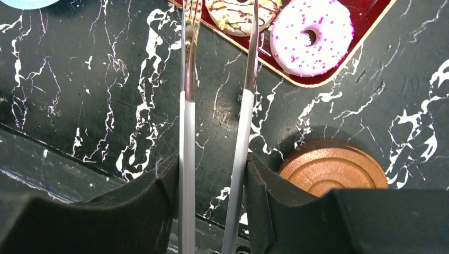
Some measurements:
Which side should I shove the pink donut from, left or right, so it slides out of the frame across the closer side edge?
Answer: Left.
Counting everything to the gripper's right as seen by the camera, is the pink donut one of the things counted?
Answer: Yes.
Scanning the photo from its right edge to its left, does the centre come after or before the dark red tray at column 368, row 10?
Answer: After.
